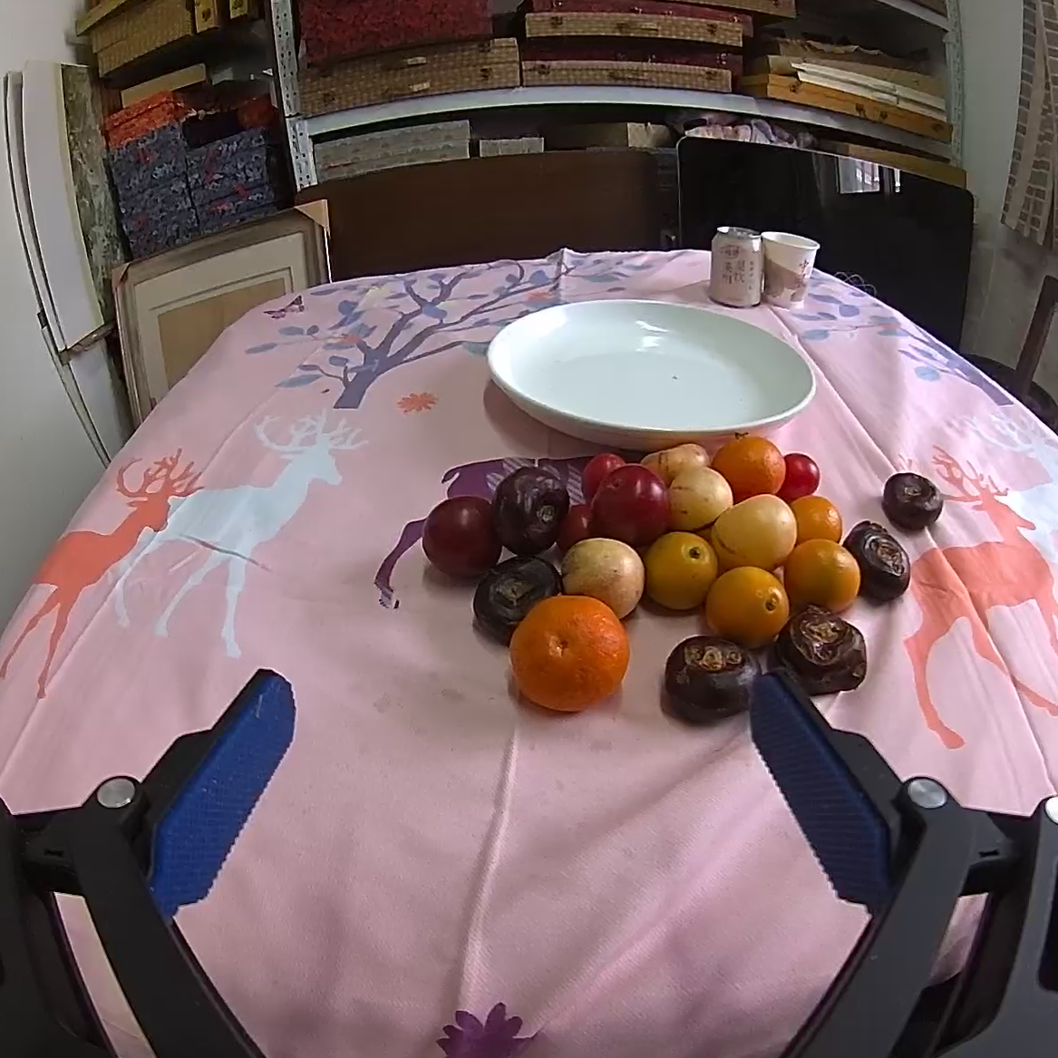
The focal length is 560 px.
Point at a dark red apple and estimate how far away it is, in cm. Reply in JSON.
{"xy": [631, 502], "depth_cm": 25.8}
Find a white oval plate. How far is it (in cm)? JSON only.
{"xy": [606, 372], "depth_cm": 44.5}
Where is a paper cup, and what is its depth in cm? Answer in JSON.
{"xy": [788, 253], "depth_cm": 54.3}
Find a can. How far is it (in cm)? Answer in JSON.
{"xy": [737, 269], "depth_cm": 56.5}
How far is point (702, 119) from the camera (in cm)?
113.9
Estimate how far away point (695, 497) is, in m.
0.269
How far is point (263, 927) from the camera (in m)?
0.144
